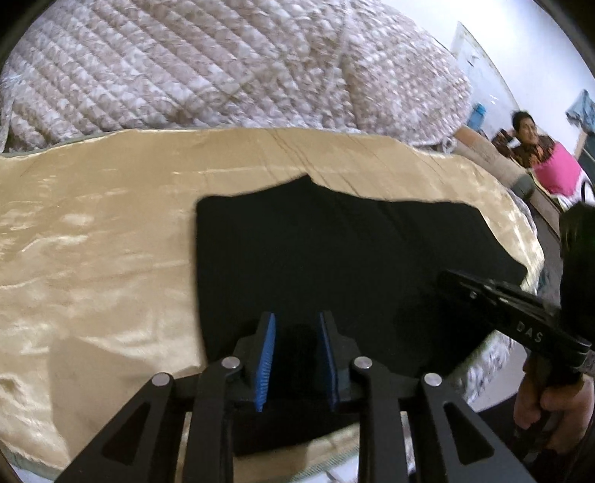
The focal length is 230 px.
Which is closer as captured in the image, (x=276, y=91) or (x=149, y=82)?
(x=149, y=82)

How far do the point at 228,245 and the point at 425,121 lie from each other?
2.656 ft

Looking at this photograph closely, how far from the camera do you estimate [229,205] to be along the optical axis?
0.204m

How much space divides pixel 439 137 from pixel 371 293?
2.683 ft

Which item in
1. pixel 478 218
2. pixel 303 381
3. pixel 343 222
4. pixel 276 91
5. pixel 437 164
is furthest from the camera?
pixel 437 164

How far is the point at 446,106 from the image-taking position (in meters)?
0.630

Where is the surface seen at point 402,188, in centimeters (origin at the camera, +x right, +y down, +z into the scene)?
(16.7, -8.6, 34.1)

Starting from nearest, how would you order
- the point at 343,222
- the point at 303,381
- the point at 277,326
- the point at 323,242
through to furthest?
1. the point at 303,381
2. the point at 277,326
3. the point at 323,242
4. the point at 343,222

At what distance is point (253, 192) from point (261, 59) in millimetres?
327

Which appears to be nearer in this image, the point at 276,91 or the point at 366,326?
the point at 366,326

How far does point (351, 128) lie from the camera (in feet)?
1.835

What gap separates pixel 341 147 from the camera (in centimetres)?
40.2

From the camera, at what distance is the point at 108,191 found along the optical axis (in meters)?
0.194

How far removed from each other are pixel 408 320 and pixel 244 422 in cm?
13.4

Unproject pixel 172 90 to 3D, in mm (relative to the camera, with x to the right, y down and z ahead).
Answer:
(-233, -291, 326)

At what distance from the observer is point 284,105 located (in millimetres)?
463

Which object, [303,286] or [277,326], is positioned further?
[303,286]

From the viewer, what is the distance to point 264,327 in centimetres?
10.1

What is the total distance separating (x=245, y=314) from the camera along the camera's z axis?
0.438ft

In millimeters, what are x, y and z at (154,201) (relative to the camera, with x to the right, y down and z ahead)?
(-141, -42, 198)

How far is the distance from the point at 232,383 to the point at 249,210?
0.522 feet

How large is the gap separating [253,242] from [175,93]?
376 mm

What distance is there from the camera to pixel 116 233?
0.158 meters
